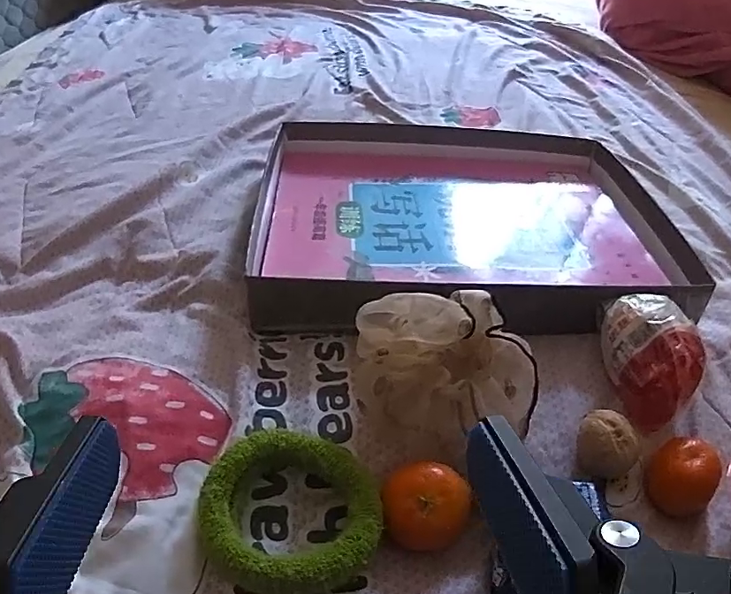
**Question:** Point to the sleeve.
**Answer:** I can't answer that: there isn't a sleeve in the photo.

**Question:** Order the cream pouch and the point at (606, 302) by distance to the camera: which is closest?
**Answer:** It looks like the cream pouch is nearer.

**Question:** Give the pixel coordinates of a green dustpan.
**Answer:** I can't tell, because I don't see any green dustpan.

